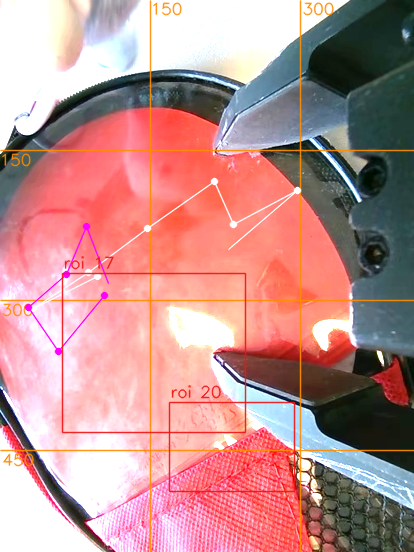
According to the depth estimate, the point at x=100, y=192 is 148 millimeters from the camera.
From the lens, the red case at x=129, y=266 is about 142 millimeters away.
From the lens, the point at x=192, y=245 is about 132 millimeters away.
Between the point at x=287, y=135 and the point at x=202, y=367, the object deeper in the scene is the point at x=202, y=367.
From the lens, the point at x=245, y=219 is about 124 millimeters away.
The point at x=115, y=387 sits 137 millimeters from the camera.
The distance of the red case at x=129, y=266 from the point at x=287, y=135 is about 79 millimeters.
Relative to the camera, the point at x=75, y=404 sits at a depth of 141 millimeters.
